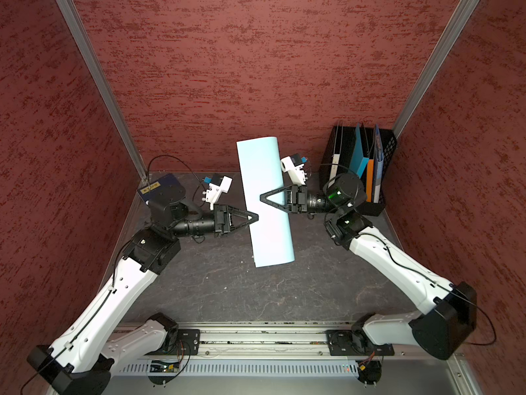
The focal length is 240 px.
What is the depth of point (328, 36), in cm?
77.7
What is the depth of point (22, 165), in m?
0.598
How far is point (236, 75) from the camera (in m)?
0.876
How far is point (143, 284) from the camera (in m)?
0.444
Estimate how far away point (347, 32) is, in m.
0.774
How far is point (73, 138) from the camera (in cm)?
76.5
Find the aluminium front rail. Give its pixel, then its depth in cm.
(224, 351), 74.3 cm
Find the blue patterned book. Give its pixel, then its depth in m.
(378, 154), 0.924 m
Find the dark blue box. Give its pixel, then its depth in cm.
(166, 190), 46.8 cm
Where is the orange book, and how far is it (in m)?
(371, 162), 0.885 m
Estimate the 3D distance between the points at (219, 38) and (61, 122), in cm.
55.7
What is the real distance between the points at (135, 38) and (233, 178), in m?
0.626
